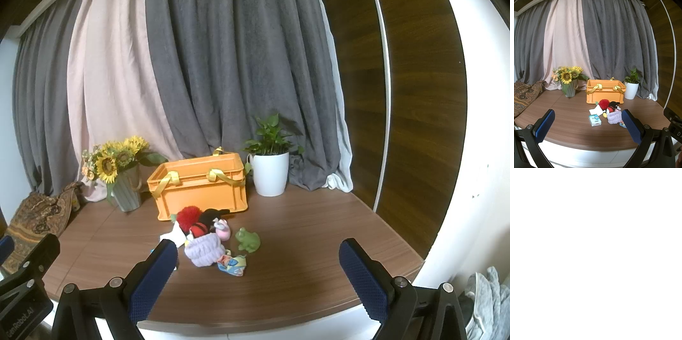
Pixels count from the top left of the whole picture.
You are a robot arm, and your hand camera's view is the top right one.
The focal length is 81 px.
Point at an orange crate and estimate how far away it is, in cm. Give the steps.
Location: (605, 94)
Opposite edges: (585, 91), (625, 91)
Size in the image = 625 - 585 = 40 px
Real size ≈ 28.4 cm
Depth = focal length × real size / size in the image = 81 × 28.4 / 40 = 57.5 cm
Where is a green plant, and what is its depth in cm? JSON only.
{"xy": [631, 88], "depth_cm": 59.8}
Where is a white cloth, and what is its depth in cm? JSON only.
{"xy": [595, 111], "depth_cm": 49.8}
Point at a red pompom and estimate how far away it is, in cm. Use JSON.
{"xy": [603, 104], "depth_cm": 49.5}
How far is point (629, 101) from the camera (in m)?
0.611
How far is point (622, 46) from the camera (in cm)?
59.8
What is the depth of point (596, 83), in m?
0.707
